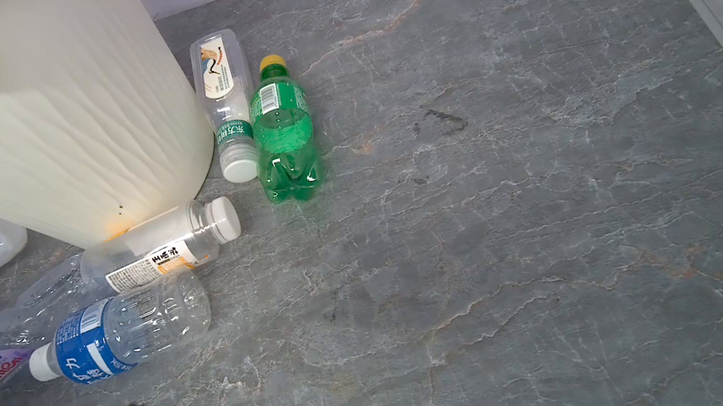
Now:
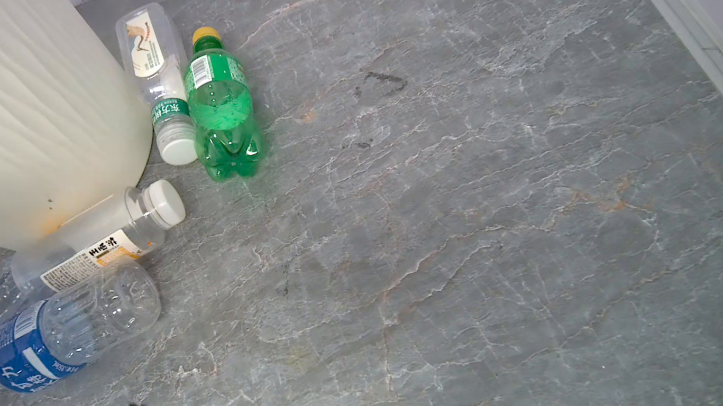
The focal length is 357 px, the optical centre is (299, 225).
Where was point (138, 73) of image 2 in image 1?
[209, 94]
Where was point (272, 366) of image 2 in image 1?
[315, 390]
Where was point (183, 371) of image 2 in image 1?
[227, 382]
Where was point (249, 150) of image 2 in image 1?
[309, 177]
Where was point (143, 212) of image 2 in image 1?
[204, 226]
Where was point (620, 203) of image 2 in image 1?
[690, 269]
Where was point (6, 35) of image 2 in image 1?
[107, 59]
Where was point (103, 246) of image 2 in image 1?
[166, 254]
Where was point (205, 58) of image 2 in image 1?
[273, 86]
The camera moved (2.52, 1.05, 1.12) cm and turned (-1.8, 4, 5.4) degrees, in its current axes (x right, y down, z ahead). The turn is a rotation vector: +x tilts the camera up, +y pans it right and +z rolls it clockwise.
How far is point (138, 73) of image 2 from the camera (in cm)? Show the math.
In image 1: (209, 94)
Lens distortion: small, but non-square pixels can throw off triangulation
Depth by eye: about 35.1 cm
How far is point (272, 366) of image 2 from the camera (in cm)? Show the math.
In image 1: (315, 390)
Lens distortion: small, but non-square pixels can throw off triangulation
Depth by eye: about 28.2 cm
